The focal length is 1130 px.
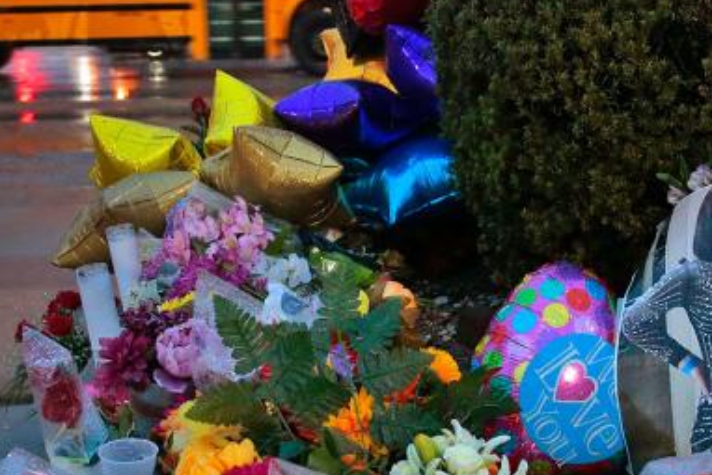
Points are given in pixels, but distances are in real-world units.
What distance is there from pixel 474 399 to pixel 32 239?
513 cm

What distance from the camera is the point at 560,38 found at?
2.96 metres

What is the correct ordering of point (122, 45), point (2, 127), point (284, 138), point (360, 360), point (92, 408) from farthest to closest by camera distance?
point (122, 45) → point (2, 127) → point (284, 138) → point (92, 408) → point (360, 360)

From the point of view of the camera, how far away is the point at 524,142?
3.13 m

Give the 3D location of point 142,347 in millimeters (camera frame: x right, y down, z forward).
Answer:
(-589, 308, 3184)

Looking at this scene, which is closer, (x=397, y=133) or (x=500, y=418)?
(x=500, y=418)

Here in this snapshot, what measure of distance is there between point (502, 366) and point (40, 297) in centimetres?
355

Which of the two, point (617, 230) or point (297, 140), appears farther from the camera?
point (297, 140)

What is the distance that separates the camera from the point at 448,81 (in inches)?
147

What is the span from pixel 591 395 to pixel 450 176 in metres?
1.49

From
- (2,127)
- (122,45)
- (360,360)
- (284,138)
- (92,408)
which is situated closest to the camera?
(360,360)

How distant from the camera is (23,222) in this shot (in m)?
7.76

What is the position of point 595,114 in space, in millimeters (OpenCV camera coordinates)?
(625, -320, 2937)

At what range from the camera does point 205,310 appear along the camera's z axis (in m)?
3.01

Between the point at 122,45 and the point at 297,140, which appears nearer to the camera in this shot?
the point at 297,140

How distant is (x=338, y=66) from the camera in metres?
5.54

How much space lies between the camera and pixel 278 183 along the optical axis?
4127mm

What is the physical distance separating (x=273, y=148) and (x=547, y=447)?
5.91 ft

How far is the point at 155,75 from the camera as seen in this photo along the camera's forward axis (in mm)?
19280

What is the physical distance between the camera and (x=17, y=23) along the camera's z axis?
57.4ft

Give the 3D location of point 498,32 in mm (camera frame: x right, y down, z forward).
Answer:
(393, -559, 3119)

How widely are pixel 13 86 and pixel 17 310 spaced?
12899mm

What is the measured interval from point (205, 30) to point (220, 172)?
45.4ft
